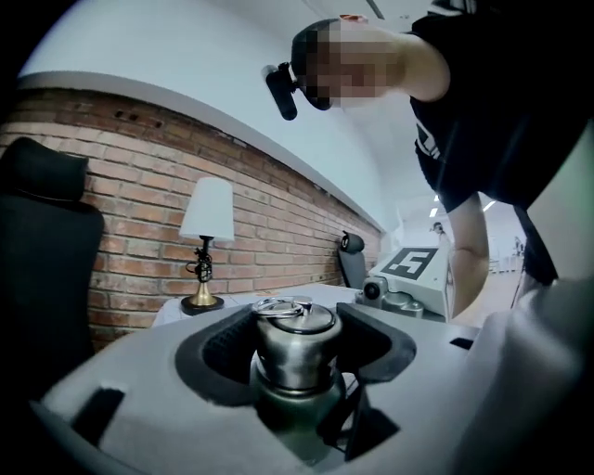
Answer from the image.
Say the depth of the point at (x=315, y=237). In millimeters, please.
958 mm
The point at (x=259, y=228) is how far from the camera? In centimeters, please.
64.8 cm
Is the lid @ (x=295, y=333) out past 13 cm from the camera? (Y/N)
N
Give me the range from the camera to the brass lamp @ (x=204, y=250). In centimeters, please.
36.7 cm
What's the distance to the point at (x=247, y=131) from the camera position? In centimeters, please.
49.8 cm
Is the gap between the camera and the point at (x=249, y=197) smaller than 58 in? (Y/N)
Y
